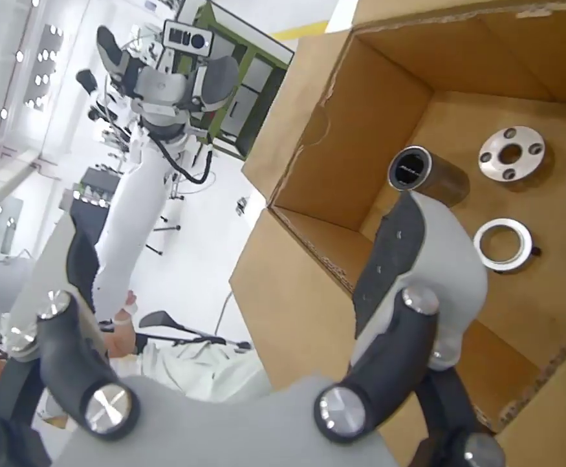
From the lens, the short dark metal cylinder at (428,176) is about 33.0 centimetres away.
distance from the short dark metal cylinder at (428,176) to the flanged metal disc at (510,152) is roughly 8.7 centimetres
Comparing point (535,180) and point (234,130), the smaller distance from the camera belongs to point (535,180).
